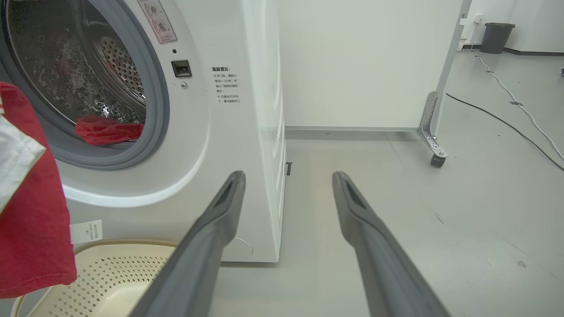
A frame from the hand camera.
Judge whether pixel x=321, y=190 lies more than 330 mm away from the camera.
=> yes
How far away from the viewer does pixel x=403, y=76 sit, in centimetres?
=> 80.3 cm
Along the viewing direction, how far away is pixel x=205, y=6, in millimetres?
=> 237 mm
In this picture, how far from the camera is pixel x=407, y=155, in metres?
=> 0.901 m
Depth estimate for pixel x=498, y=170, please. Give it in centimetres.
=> 79.4 cm
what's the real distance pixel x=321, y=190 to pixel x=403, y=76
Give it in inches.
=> 19.4 in
